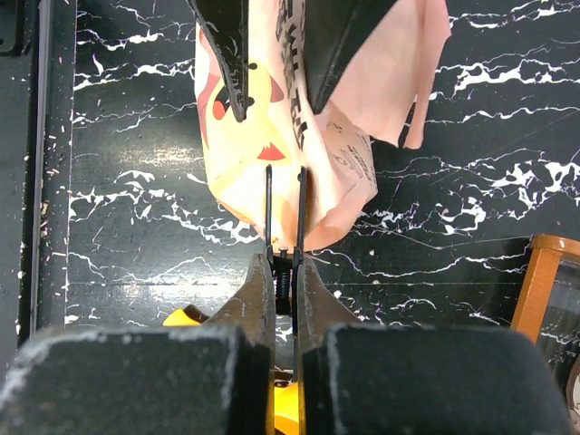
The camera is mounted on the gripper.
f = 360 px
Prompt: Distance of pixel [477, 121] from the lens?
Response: It's about 331mm away.

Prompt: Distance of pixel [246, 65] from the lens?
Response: It's about 132mm away.

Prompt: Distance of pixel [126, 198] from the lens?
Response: It's about 340mm away.

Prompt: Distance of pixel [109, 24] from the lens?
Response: It's about 356mm away.

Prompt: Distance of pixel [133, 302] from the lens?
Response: It's about 331mm away.

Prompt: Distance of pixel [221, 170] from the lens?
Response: It's about 248mm away.

